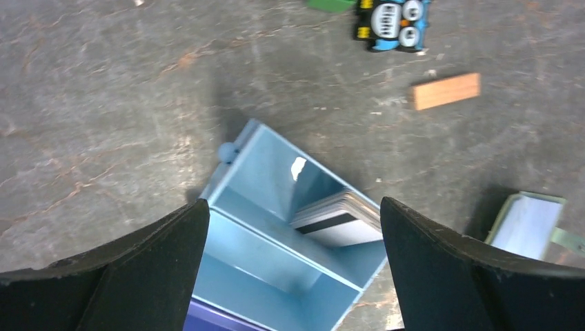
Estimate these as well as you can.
**Question:** Depth of the surface at column 548, row 313 from the viewer?
**Answer:** 5.3 centimetres.

**Question:** Camera distance of the surface at column 430, row 299?
**Answer:** 9.4 centimetres.

**Question:** Please give distance of the surface at column 374, row 289 from the surface at column 548, row 313.
**Answer:** 34.8 centimetres.

**Question:** What's the straight distance from the surface at column 430, row 299 over to the surface at column 479, row 198?
**Answer:** 33.3 centimetres.

**Question:** Distance of the surface at column 121, row 301 from camera < 13 centimetres?
**Answer:** Yes.

